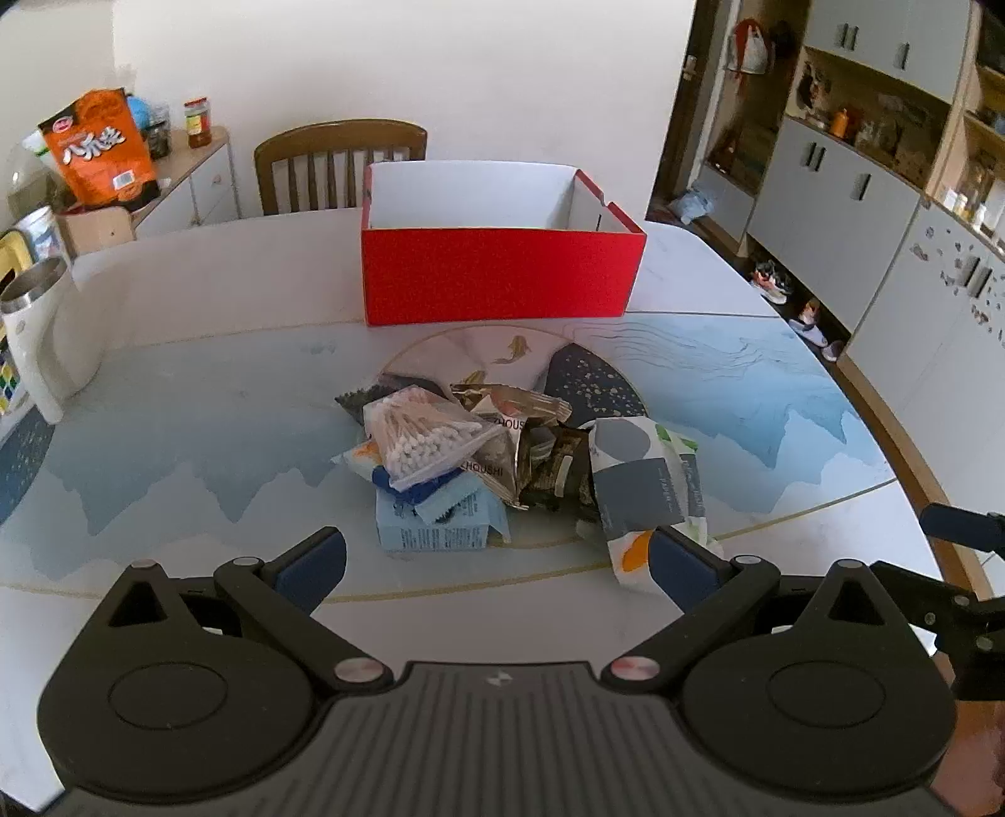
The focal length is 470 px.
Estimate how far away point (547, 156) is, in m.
1.24
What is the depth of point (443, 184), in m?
0.56
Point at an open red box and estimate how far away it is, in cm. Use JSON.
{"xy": [502, 276], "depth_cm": 44.7}
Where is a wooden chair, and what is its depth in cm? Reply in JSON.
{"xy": [340, 163], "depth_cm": 110.4}
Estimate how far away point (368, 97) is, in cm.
100.8
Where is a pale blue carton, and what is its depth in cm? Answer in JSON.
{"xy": [433, 527], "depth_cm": 28.4}
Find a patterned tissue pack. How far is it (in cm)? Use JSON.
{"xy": [646, 489], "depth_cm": 28.6}
